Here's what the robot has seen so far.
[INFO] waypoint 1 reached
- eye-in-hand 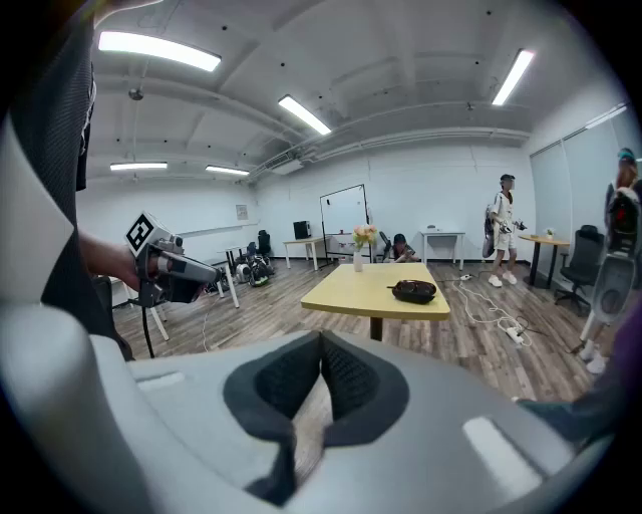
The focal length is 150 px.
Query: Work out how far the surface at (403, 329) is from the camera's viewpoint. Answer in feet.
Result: ~4.4 ft.
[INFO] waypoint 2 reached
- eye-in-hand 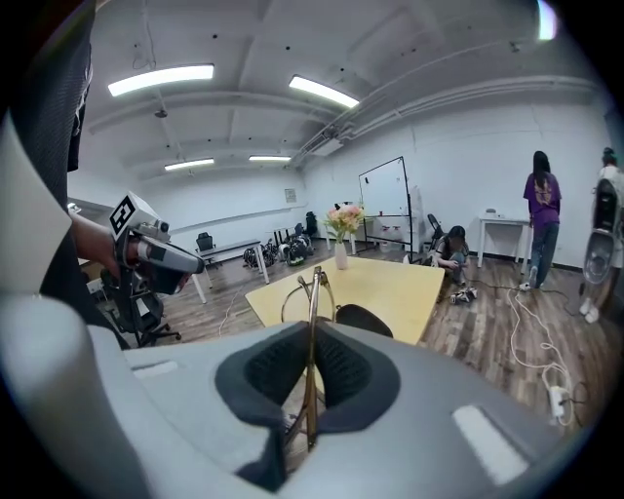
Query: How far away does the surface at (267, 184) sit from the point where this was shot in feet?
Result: ~17.0 ft.
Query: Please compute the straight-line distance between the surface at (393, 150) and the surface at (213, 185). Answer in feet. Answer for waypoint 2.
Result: ~17.8 ft.
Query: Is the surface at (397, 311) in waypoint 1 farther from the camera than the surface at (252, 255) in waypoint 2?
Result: Nope.
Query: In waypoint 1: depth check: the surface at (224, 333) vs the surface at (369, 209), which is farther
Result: The surface at (369, 209).
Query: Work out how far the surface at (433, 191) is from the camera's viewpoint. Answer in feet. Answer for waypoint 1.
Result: ~9.0 ft.
